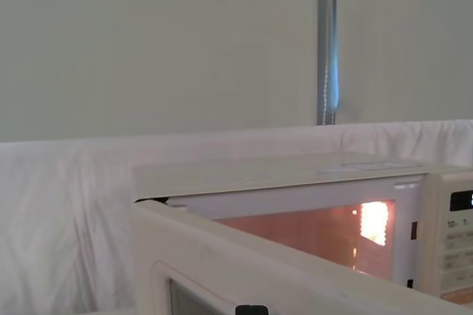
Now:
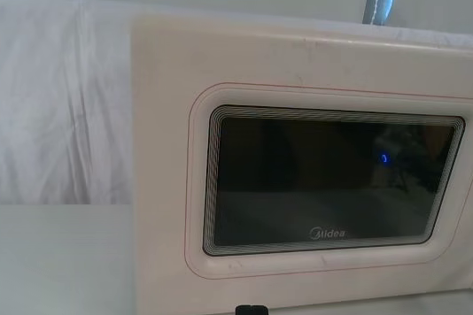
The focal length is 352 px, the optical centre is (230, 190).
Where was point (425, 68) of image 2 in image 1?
[348, 200]
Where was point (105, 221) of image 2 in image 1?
out of view
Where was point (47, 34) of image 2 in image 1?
[54, 172]
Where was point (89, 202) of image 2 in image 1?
[97, 307]
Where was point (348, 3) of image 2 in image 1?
[302, 100]
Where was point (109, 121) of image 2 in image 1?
[110, 235]
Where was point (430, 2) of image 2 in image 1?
[370, 90]
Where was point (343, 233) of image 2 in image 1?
out of view
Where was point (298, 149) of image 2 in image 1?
hidden
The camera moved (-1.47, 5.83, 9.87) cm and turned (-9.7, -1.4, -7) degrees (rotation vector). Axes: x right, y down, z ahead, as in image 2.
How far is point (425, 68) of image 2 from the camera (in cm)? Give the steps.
In image 1: (348, 200)
Lens distortion: small
Without the rotation = (348, 200) rotated by (9.7, 1.4, 7) degrees = (360, 155)
Shift in y = 155 - 68 = 87 px
Pixels from centre = 155 - 190 = -35 px
Depth = (focal length * move down - pixels from centre * move ahead) / shift = (352 * 5.83 - (-35) * 9.87) / 87 = (2052.16 - (-345.45)) / 87 = 2397.61 / 87 = 27.6 cm
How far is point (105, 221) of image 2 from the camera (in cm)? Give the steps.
In image 1: out of view, so can't triangulate
Depth by eye: about 50.1 cm
